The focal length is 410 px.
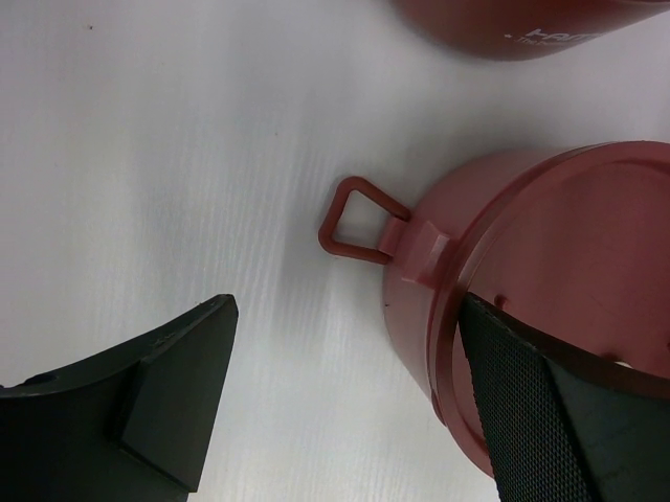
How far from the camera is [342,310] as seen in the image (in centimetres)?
21.0

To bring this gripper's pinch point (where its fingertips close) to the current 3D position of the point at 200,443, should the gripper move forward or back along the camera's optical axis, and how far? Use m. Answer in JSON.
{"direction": "back", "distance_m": 0.033}

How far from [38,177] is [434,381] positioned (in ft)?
0.607

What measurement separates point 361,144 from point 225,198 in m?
0.069

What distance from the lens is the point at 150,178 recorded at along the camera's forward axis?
18.3cm

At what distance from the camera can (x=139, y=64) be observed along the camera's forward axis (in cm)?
17.3

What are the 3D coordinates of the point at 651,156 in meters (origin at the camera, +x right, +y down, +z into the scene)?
(0.110, -0.034, 0.142)

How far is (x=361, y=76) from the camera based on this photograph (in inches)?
7.40

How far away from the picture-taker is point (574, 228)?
0.155m

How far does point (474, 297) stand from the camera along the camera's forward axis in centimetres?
13.8

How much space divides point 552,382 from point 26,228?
0.209 metres

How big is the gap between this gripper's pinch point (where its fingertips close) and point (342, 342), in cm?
7.0

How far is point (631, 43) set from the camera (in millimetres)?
206

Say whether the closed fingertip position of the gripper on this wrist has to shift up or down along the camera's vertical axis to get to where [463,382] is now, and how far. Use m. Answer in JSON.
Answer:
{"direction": "down", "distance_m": 0.031}

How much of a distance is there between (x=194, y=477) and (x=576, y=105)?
0.233 m

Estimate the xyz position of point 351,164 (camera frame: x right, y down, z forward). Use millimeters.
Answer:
(5, -42, 195)

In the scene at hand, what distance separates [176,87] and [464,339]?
0.157 metres

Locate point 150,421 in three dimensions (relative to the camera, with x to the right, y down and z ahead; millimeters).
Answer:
(-41, 37, 87)

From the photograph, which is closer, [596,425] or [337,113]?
[596,425]

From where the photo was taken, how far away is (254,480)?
22.2 cm

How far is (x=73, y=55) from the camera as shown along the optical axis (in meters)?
0.168

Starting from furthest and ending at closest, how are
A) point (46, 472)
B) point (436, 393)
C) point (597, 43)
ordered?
point (597, 43), point (436, 393), point (46, 472)

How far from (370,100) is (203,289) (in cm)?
11.9

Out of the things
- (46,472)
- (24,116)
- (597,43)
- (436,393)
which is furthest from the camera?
(597,43)

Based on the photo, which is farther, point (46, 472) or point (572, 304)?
point (572, 304)

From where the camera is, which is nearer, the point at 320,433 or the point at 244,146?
the point at 244,146

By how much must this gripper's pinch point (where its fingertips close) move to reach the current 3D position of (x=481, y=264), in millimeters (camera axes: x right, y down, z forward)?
(51, -15, 3)
